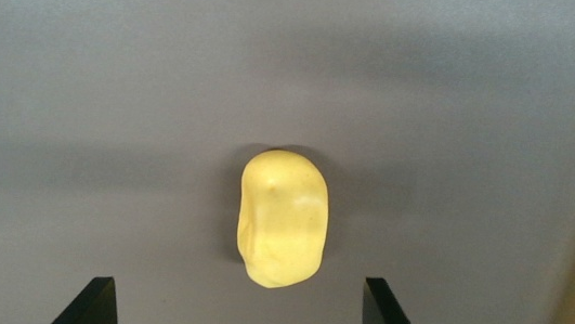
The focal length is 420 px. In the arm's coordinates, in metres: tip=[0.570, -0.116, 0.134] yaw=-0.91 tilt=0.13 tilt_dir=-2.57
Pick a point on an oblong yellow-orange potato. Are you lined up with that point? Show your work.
Oblong yellow-orange potato: pixel (283, 212)
Where the gripper would land: (251, 214)
Gap right in the image ≈ 0.020 m
Gap up in the image ≈ 0.002 m
Image right, in the arm's axes = (cos(yaw), sin(yaw)) = (cos(-0.91), sin(-0.91)) = (0.614, -0.790)
Image up, in the arm's axes = (-sin(yaw), cos(yaw)) = (0.790, 0.614)
Move = gap right × image right + gap up × image up = 0.020 × (0.614, -0.790) + 0.002 × (0.790, 0.614) = (0.014, -0.015) m
Goal = tip + move = (0.570, -0.116) + (0.014, -0.015) = (0.584, -0.131) m
Length of the move = √(0.014² + (-0.015)²) = 0.021 m
Lined up (within 0.02 m)? 0.021 ≥ 0.02, so no
